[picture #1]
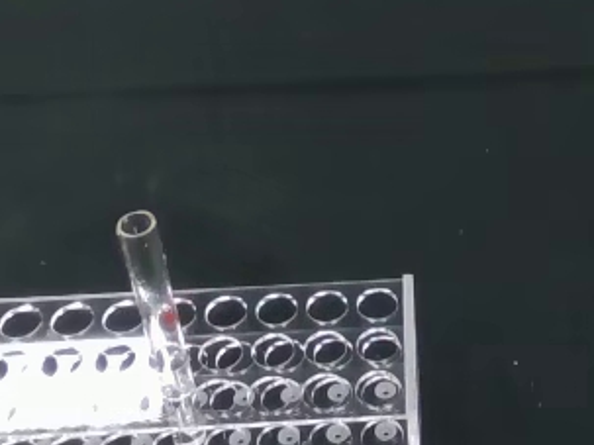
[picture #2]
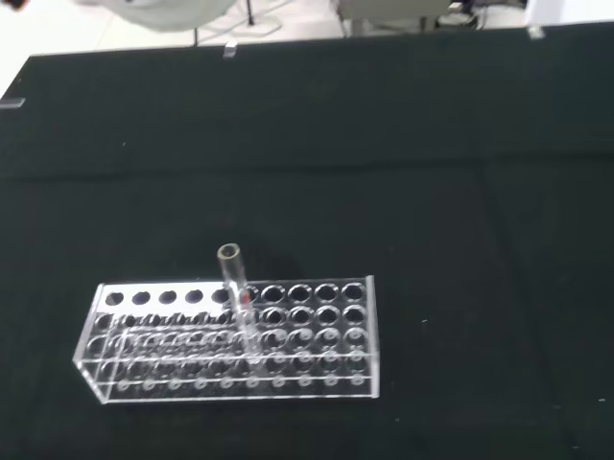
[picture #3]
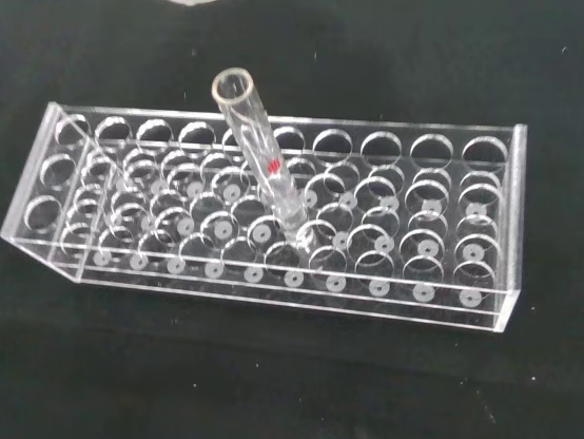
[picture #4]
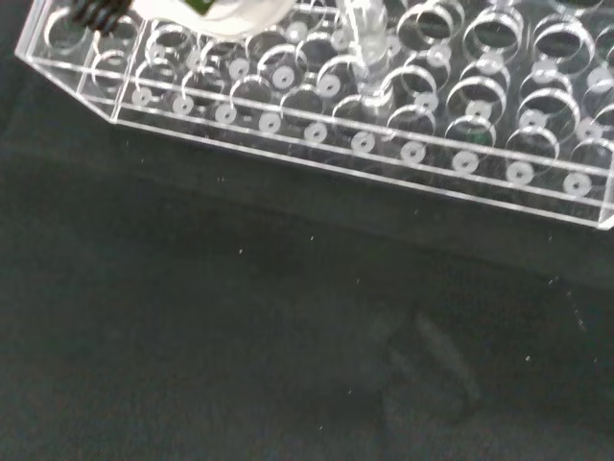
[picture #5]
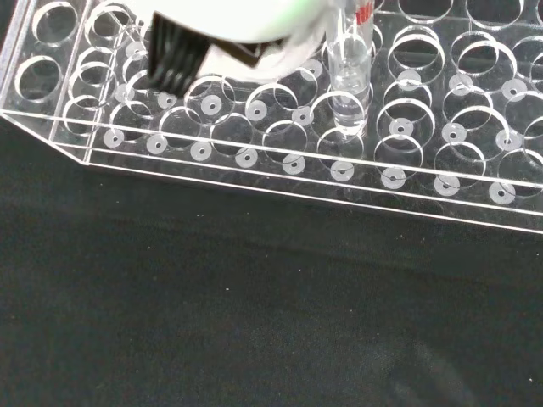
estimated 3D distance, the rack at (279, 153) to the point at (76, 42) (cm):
10.5
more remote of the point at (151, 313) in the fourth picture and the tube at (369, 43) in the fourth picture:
point at (151, 313) in the fourth picture
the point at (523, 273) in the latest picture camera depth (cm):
22.9
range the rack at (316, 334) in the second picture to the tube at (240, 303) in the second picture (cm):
7.9
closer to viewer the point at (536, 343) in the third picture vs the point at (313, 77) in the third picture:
point at (536, 343) in the third picture
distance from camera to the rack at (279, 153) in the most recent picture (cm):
25.4
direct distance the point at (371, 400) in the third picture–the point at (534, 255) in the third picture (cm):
11.5
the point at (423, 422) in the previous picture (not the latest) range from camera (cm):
25.0
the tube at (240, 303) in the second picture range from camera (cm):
47.9
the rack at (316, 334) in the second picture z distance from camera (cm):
51.4
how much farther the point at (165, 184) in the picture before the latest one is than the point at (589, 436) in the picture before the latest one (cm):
5.8
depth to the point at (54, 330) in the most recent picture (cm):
25.4
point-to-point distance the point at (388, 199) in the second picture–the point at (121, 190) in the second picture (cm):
33.0
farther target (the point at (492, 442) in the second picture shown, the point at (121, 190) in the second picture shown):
point at (121, 190) in the second picture shown
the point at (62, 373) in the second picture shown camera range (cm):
55.2
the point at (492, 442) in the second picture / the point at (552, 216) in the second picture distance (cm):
28.4
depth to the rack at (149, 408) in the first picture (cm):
56.9
